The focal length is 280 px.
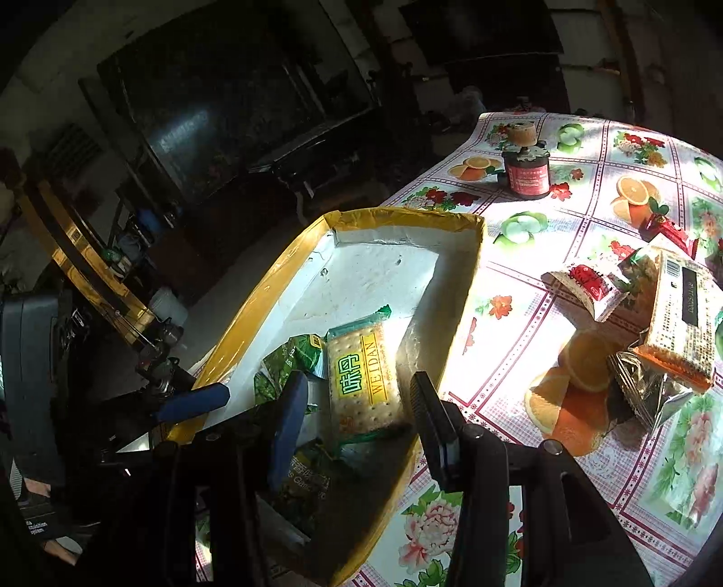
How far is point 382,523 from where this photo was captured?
0.106 meters

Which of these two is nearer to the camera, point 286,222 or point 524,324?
point 524,324

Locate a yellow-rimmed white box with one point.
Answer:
(466, 289)

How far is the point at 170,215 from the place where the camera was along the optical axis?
2.120 metres

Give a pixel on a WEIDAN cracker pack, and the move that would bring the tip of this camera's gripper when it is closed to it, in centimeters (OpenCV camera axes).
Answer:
[364,384], offset (0.3, 1.5, 4.8)

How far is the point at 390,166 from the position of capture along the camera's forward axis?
5.255ft

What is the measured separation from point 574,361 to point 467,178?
0.967ft

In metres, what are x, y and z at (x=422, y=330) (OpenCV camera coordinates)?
(0.050, 0.020, 0.212)

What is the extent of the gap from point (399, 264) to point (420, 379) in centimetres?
18.0

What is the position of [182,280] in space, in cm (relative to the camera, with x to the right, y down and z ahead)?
(-171.8, -24.6, 233.7)

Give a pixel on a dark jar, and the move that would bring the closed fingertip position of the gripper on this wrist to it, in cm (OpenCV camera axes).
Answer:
(527, 170), offset (18.5, -18.5, 11.0)

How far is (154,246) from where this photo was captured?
2.058m

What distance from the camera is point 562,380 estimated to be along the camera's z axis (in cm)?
13.7

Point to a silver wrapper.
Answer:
(646, 393)

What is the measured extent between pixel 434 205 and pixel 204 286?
8.914ft

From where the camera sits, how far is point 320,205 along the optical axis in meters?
1.525

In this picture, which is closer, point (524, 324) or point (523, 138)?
point (524, 324)

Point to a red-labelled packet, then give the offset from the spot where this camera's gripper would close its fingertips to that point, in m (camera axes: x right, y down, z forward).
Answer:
[588, 285], offset (0.165, -0.051, 0.021)

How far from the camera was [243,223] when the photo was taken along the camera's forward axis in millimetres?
2525

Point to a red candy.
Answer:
[669, 233]

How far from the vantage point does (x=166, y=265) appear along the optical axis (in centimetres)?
218.6

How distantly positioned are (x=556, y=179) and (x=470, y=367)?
11.19 inches

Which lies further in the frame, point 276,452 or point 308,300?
point 308,300
